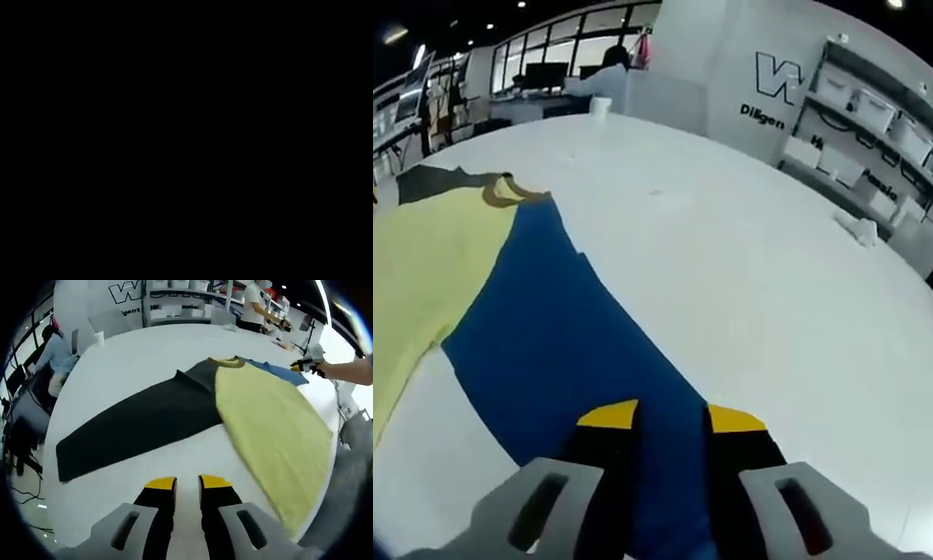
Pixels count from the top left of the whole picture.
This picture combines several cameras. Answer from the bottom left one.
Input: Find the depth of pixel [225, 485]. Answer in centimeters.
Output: Roughly 8.0 centimeters
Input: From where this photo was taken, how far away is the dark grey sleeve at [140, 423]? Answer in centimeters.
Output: Roughly 18.0 centimeters
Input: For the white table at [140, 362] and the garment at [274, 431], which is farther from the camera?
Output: The white table
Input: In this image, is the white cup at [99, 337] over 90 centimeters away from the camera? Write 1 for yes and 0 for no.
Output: 0
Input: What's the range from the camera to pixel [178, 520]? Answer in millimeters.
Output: Roughly 109 millimeters
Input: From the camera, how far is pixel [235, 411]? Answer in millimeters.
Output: Roughly 206 millimeters
